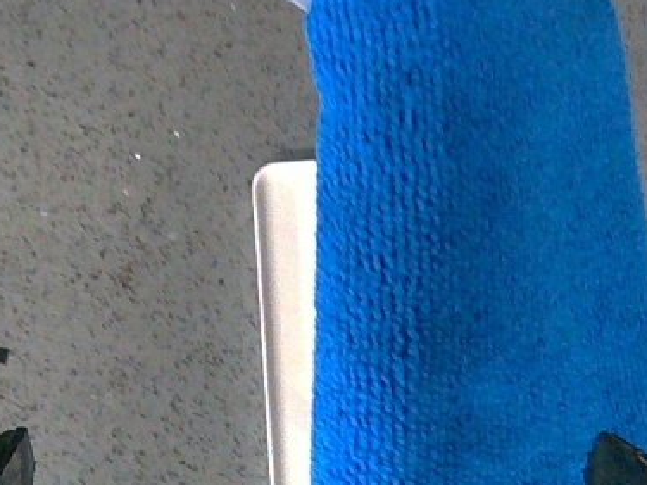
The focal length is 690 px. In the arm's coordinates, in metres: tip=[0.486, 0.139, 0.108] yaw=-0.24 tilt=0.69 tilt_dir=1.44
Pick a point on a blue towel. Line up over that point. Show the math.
Blue towel: pixel (490, 328)
Where the gripper would land: (297, 451)
Error right in the picture: about 0.036 m
Error up in the picture: about 0.024 m
Picture right, in the arm's axes = (cos(yaw), sin(yaw)) = (cos(-0.24), sin(-0.24)) = (0.971, -0.238)
Picture up, in the arm's axes = (-sin(yaw), cos(yaw)) = (0.238, 0.971)
Move = error right * picture right + error up * picture up = 0.036 * (0.971, -0.238) + 0.024 * (0.238, 0.971) = (0.041, 0.015) m
New position = tip + move = (0.486, 0.139) + (0.041, 0.015) = (0.527, 0.154) m
Distance to move = sqrt(0.041^2 + 0.015^2) = 0.044 m
Lined up before the move (within 0.02 m)? 0.044 >= 0.02, so no
